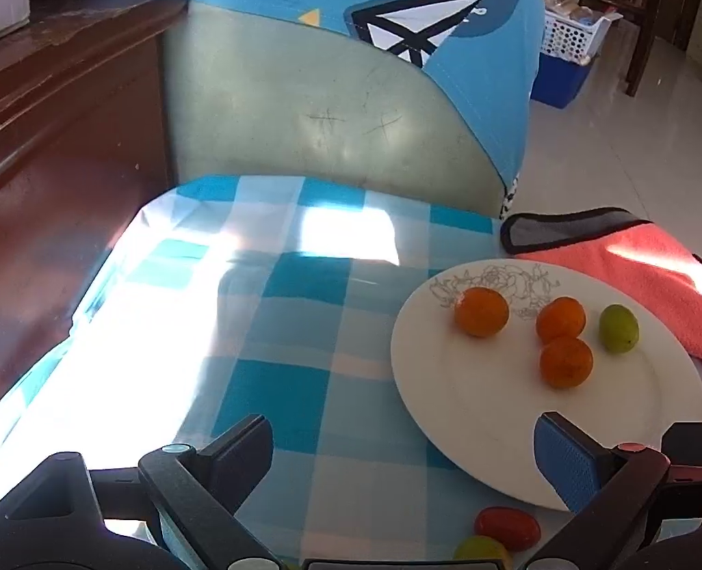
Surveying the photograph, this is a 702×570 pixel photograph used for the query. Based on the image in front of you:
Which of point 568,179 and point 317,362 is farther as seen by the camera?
point 568,179

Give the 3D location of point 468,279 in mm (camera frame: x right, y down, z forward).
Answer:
(81, -4, 348)

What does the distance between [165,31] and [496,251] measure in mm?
340

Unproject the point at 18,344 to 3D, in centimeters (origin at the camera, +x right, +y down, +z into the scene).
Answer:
(-20.5, 3.4, 26.3)

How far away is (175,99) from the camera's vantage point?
421mm

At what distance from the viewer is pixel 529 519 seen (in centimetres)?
20.8

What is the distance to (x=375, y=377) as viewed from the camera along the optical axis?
0.292 meters

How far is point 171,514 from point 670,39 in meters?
4.782

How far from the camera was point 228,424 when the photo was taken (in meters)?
0.260

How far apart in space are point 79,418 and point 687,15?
4.763m

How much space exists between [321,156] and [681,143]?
1807 millimetres

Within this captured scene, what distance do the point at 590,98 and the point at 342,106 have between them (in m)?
1.813

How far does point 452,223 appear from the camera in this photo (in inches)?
16.75

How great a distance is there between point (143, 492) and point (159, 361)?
22.1 centimetres

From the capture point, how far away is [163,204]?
41.3 cm

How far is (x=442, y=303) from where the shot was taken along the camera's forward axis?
32.7cm

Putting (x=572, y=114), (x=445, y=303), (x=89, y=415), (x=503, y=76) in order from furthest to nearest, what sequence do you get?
(x=572, y=114)
(x=503, y=76)
(x=445, y=303)
(x=89, y=415)

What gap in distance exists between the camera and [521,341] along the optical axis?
316 mm

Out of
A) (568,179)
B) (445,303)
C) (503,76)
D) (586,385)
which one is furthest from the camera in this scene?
(568,179)

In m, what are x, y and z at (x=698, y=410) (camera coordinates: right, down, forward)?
(0.213, 0.078, 0.256)

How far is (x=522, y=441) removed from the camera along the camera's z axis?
0.253 m

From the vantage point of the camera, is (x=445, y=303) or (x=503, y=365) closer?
(x=503, y=365)

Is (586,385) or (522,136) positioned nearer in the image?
(586,385)
